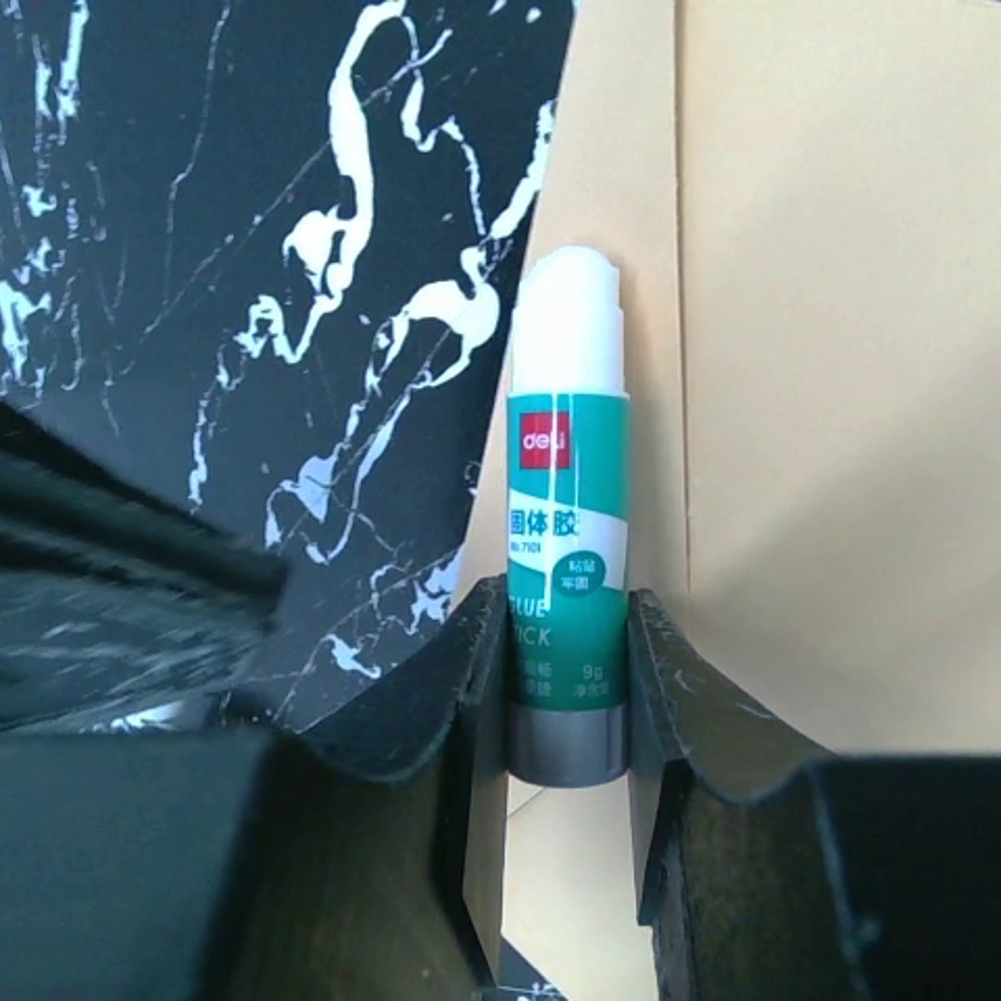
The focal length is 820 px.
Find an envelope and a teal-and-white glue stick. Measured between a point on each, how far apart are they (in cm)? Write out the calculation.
Envelope: pixel (931, 240), depth ≈ 10.8 cm
Teal-and-white glue stick: pixel (566, 401), depth ≈ 12.1 cm
Offset in the image plane ≈ 5.3 cm
Depth offset = 12.1 − 10.8 = 1.3 cm
Distance = √(offset in the image plane² + depth offset²) = √(5.3² + 1.3²) = 5.5 cm
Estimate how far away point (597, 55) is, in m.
0.13
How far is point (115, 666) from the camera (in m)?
0.11
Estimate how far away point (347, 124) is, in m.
0.17
